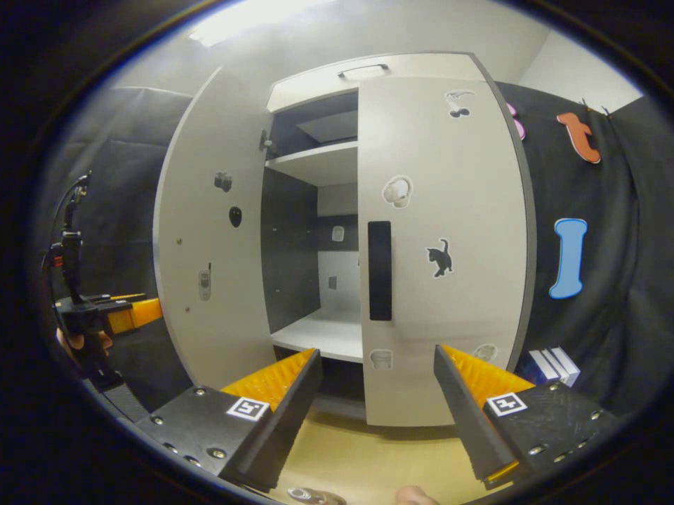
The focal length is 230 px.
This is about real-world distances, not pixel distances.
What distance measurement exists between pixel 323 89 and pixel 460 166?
36.3 cm

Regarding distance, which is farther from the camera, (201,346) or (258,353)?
(258,353)

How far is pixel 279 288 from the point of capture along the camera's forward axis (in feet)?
1.752

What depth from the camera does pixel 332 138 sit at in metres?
0.644

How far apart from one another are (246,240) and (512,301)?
48.0 centimetres

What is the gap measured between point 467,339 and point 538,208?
555 millimetres

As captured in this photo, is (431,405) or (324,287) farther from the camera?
(324,287)

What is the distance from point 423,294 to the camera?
0.311 metres

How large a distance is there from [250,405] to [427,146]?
0.388 metres

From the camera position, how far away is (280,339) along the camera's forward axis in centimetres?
47.2

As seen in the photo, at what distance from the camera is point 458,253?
28.7 centimetres

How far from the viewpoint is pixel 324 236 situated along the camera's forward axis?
2.372 ft

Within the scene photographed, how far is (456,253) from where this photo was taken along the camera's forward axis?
28.8 centimetres

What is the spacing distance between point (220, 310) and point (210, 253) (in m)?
0.112

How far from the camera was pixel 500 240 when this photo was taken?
0.259m

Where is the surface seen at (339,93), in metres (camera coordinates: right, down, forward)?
(-0.014, -0.384, 0.373)

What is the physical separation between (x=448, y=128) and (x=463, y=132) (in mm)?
25

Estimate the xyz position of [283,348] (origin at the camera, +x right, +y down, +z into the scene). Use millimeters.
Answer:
(-137, 257, 491)

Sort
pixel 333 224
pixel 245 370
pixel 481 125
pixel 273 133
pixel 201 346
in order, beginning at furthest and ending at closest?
pixel 333 224 > pixel 273 133 > pixel 245 370 > pixel 201 346 > pixel 481 125

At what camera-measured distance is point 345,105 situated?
0.422m

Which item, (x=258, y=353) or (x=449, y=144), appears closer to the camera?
(x=449, y=144)

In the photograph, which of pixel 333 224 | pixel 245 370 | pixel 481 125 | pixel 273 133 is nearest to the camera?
pixel 481 125

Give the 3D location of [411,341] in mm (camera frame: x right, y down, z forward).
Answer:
(114, 162, 322)
